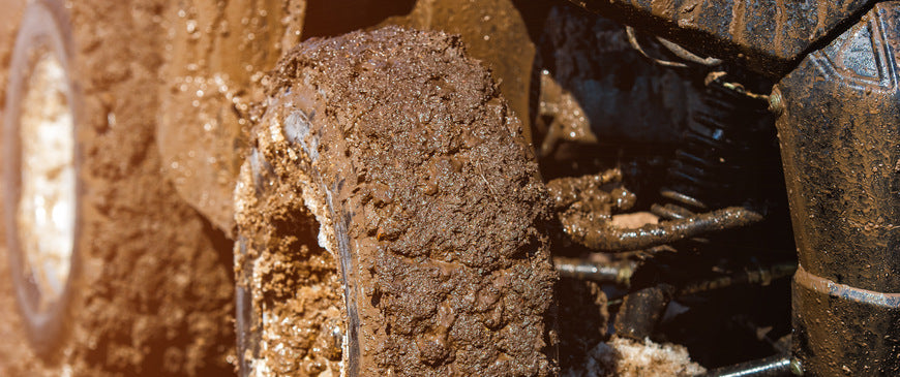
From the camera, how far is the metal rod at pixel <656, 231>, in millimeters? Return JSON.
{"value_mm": 770}
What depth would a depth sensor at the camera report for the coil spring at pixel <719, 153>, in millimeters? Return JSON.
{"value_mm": 814}
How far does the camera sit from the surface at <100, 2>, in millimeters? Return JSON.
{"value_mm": 1145}
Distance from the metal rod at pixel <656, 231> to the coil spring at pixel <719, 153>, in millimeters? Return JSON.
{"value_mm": 126}
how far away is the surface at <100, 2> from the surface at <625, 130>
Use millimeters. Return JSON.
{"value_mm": 830}
